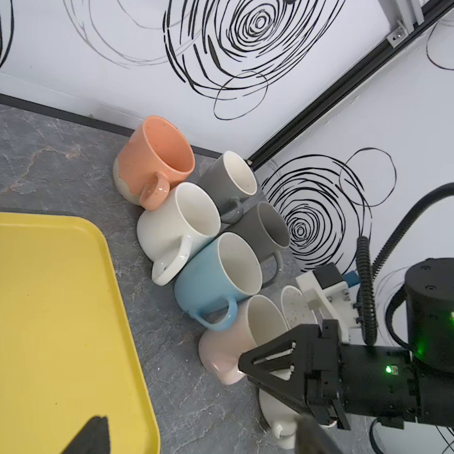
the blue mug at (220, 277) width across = 8 cm
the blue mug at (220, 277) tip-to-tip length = 12 cm
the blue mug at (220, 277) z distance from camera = 38 cm
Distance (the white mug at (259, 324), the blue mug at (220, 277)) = 9 cm
